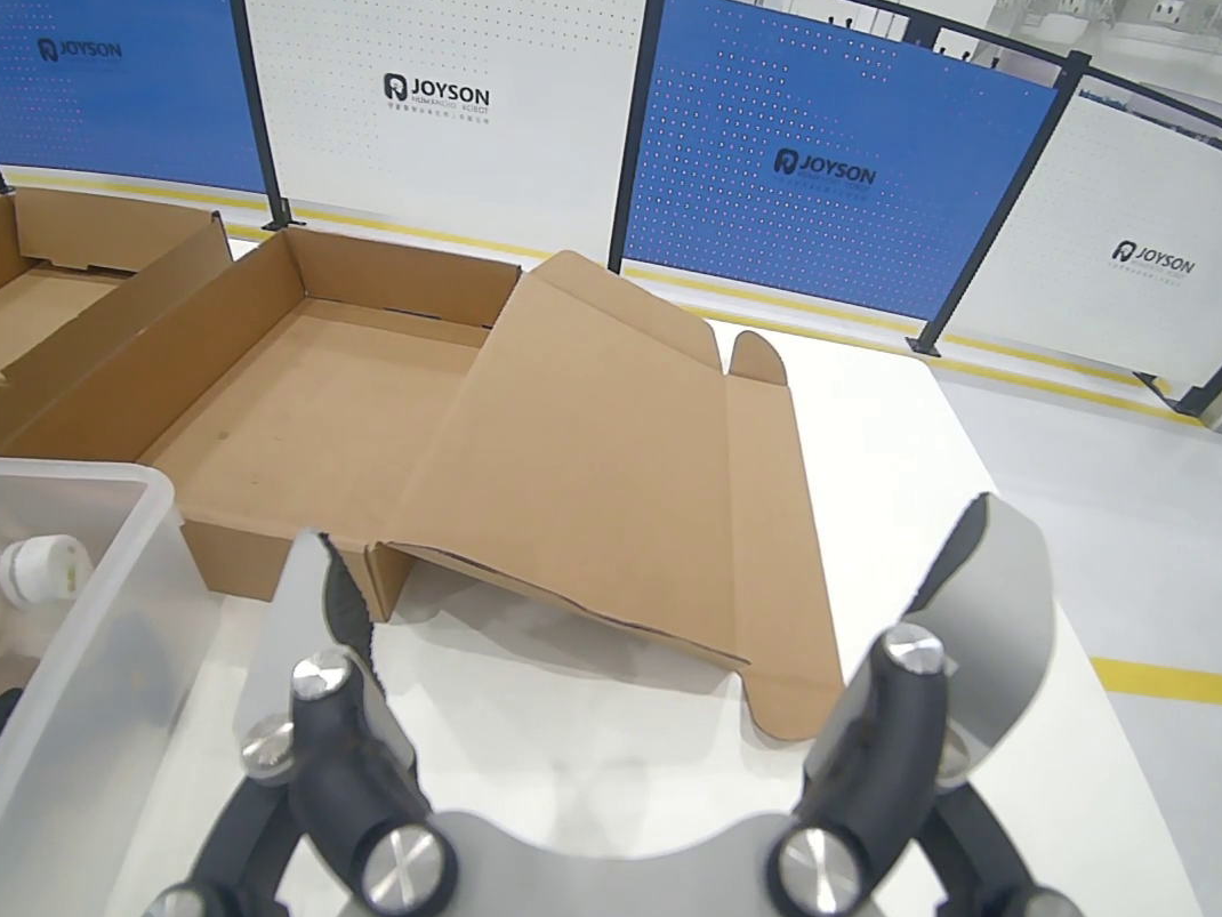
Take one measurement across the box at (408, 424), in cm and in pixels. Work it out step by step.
Physical size ≈ 47.8 cm
Edge pixels: (117, 348), (815, 532)
Apparent size = √((815 − 117)² + (532 − 348)²) = 722 px
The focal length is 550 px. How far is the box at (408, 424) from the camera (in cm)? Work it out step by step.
Depth = focal length × physical size / apparent size = 550 × 47.8 / 722 = 36.4 cm
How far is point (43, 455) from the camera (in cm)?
28.4
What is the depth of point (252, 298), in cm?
43.3
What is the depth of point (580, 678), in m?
0.294
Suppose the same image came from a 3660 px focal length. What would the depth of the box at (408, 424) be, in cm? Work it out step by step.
Depth = focal length × physical size / apparent size = 3660 × 47.8 / 722 = 242.3 cm
